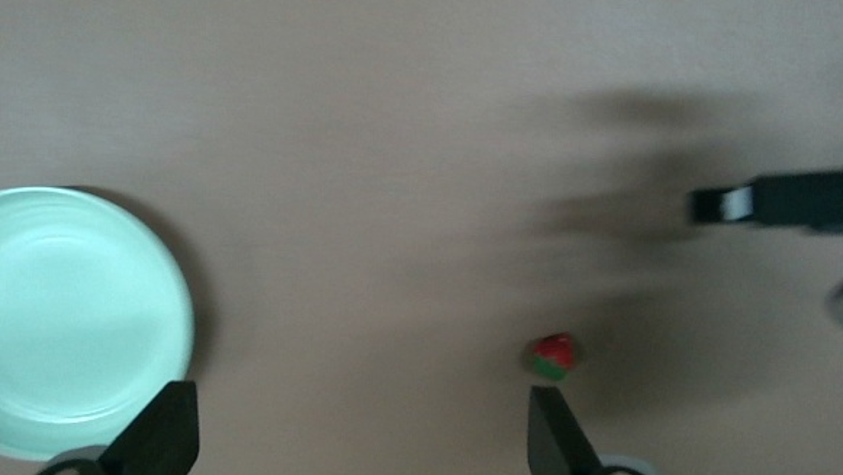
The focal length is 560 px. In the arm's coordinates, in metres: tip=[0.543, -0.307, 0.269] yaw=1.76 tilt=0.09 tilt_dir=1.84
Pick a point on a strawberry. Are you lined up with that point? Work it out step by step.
Strawberry: pixel (554, 353)
Going straight down, the gripper lands at: (355, 258)
Gap right in the picture ~ 0.151 m
Gap up in the picture ~ -0.076 m
Picture right, in the arm's axes = (cos(yaw), sin(yaw)) = (cos(1.76), sin(1.76)) = (-0.188, 0.982)
Picture up, in the arm's axes = (-sin(yaw), cos(yaw)) = (-0.982, -0.188)
Move = gap right * picture right + gap up * picture up = 0.151 * (-0.188, 0.982) + (-0.076) * (-0.982, -0.188) = (0.046, 0.163) m
Target = tip + move = (0.543, -0.307) + (0.046, 0.163) = (0.589, -0.144) m
Length of the move = sqrt(0.046**2 + 0.163**2) = 0.169 m
Lined up (within 0.02 m)? 0.169 >= 0.02, so no
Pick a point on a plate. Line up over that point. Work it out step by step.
Plate: pixel (54, 315)
Going straight down, the gripper lands at: (355, 258)
Gap right in the picture ~ -0.223 m
Gap up in the picture ~ -0.035 m
Picture right, in the arm's axes = (cos(yaw), sin(yaw)) = (cos(1.76), sin(1.76)) = (-0.188, 0.982)
Picture up, in the arm's axes = (-sin(yaw), cos(yaw)) = (-0.982, -0.188)
Move = gap right * picture right + gap up * picture up = -0.223 * (-0.188, 0.982) + (-0.035) * (-0.982, -0.188) = (0.076, -0.212) m
Target = tip + move = (0.543, -0.307) + (0.076, -0.212) = (0.619, -0.519) m
Length of the move = sqrt(0.076**2 + (-0.212)**2) = 0.225 m
Already lined up (within 0.02 m)? 0.225 >= 0.02, so no
